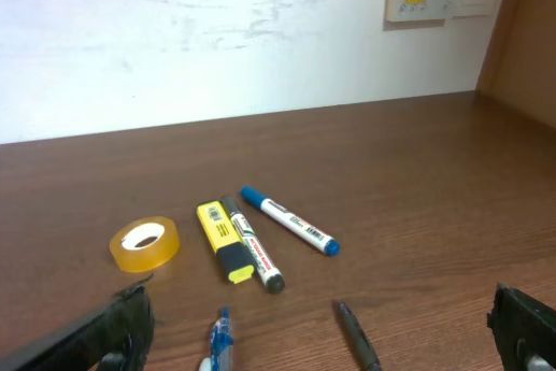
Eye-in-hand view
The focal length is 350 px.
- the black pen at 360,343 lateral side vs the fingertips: right
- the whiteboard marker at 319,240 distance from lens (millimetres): 326
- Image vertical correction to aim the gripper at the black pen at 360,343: down
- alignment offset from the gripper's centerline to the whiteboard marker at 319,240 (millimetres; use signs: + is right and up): (-6, -118)
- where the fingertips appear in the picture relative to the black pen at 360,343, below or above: above
